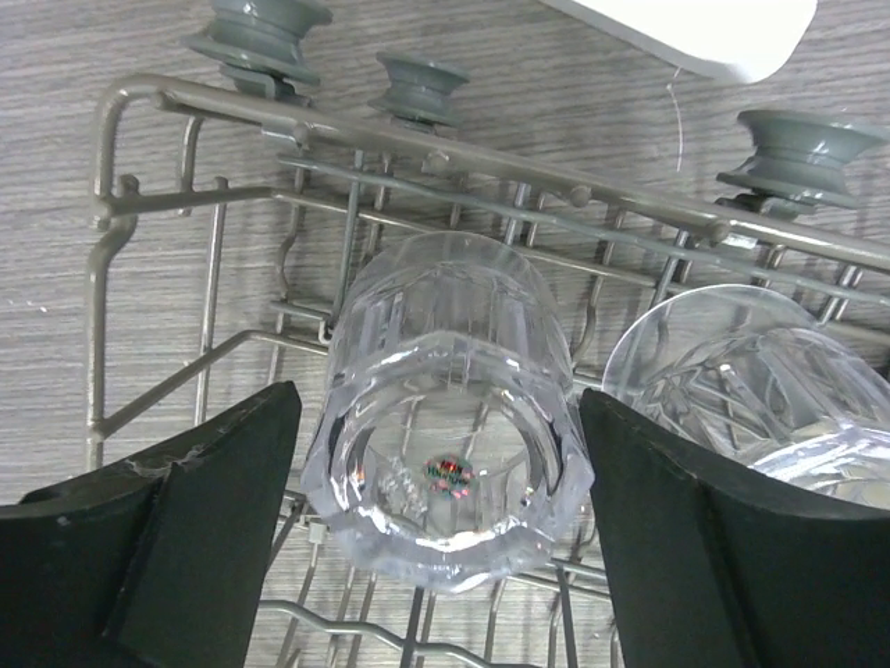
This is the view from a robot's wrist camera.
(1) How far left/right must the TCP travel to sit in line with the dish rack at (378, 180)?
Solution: The left-right offset of the dish rack at (378, 180) with respect to the end effector is 0.022 meters to the left.
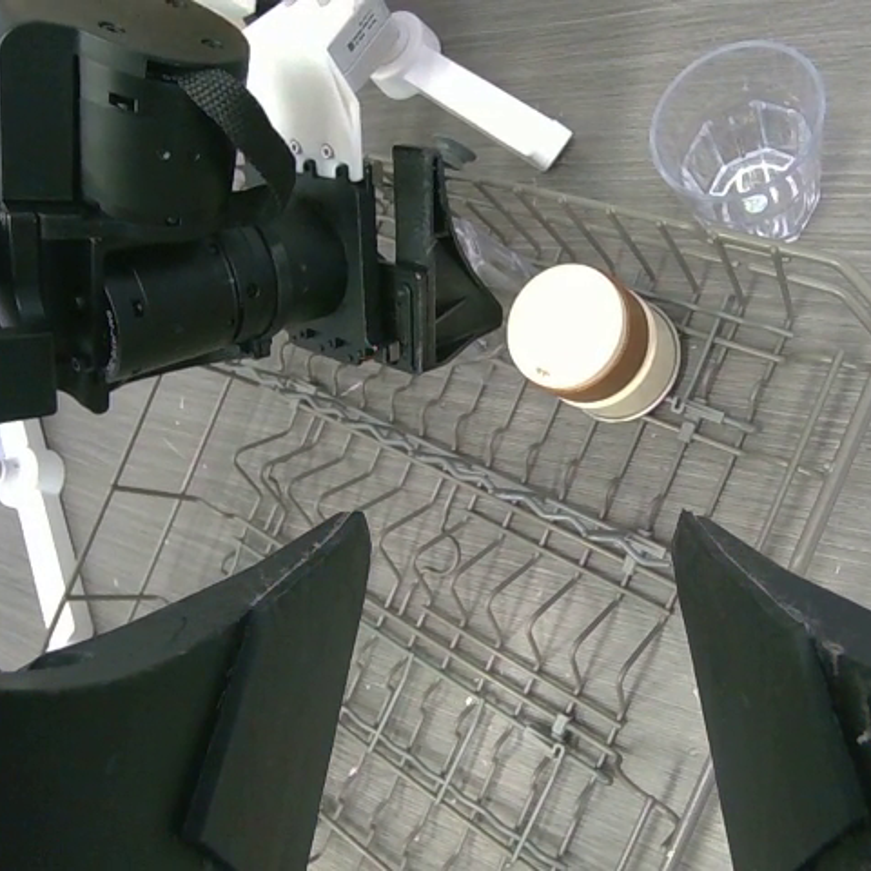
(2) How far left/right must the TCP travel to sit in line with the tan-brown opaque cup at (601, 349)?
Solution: The left-right offset of the tan-brown opaque cup at (601, 349) with respect to the end effector is 0.037 meters to the right.
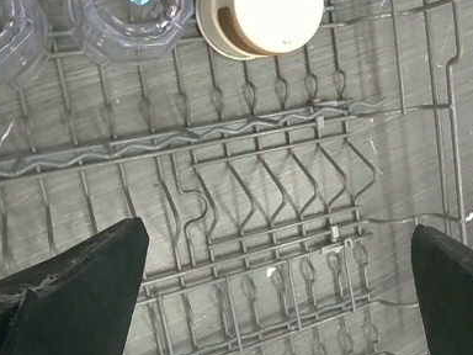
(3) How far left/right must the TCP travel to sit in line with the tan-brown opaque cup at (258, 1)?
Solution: The left-right offset of the tan-brown opaque cup at (258, 1) with respect to the end effector is 0.016 meters to the left.
